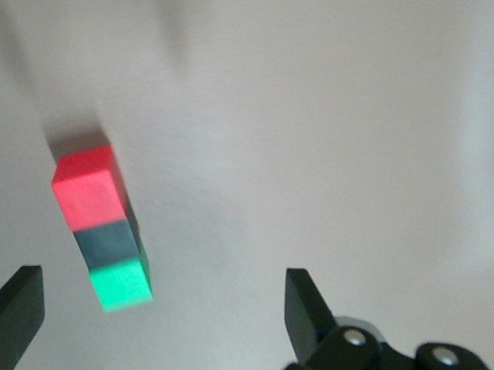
1. need width of the green cube seen at (x=120, y=283)
about 1.3 inches
2. Tell me the distance from the viewpoint to the green cube seen at (x=120, y=283).
about 9.8 inches
